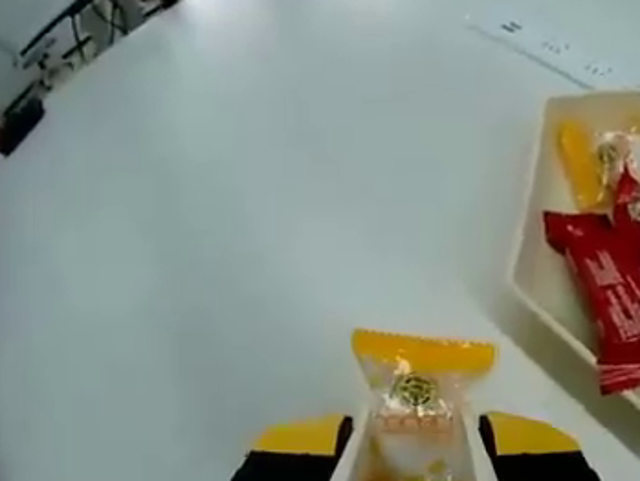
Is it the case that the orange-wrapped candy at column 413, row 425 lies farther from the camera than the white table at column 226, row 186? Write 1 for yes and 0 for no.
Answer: 0
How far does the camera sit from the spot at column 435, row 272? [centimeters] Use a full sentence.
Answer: The spot at column 435, row 272 appears at a camera distance of 17.3 cm.
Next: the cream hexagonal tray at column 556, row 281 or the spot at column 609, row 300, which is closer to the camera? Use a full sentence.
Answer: For the cream hexagonal tray at column 556, row 281 versus the spot at column 609, row 300, closer to the camera is the spot at column 609, row 300.
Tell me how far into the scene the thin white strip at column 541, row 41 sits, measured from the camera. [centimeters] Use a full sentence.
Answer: The depth of the thin white strip at column 541, row 41 is 24.8 cm.
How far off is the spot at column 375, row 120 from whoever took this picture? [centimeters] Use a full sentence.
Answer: The range from the camera to the spot at column 375, row 120 is 23.7 cm.
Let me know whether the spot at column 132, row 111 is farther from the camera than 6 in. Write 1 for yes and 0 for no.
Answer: 1
